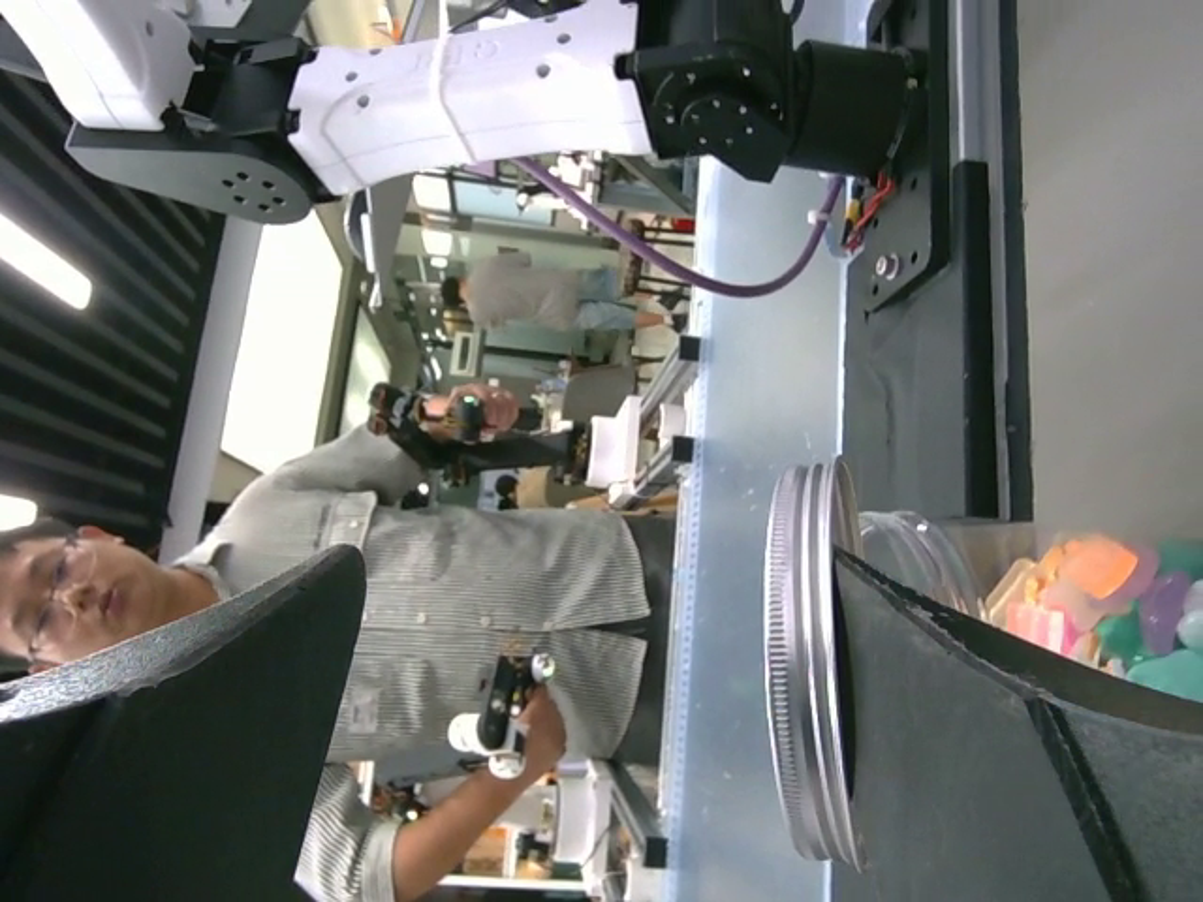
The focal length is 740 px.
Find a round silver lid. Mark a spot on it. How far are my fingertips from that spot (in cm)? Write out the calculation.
Where the fingertips would meet: pixel (582, 557), depth ≈ 14.9 cm
Round silver lid: pixel (812, 517), depth ≈ 14.5 cm
Ahead = object depth - fingertip depth = 14.5 - 14.9 = -0.4 cm
Right of the fingertips ≈ 4.5 cm
Down from the fingertips ≈ -0.8 cm
Total distance = sqrt(ahead^2 + right^2 + down^2) = sqrt((-0.4)^2 + 4.5^2 + (-0.8)^2) = 4.6 cm
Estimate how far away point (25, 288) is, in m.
2.719
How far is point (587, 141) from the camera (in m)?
0.388
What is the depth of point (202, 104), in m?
0.402
